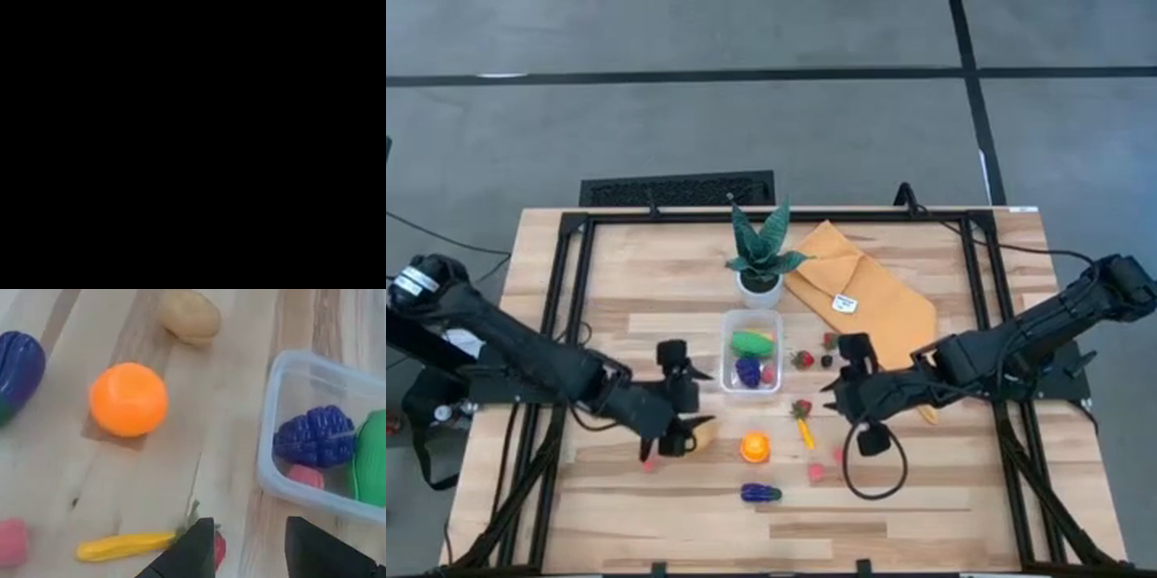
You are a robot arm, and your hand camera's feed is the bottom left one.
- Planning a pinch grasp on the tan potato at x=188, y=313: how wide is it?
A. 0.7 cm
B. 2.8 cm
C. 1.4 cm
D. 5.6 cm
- D
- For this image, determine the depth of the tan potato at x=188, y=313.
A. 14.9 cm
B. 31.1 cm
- B
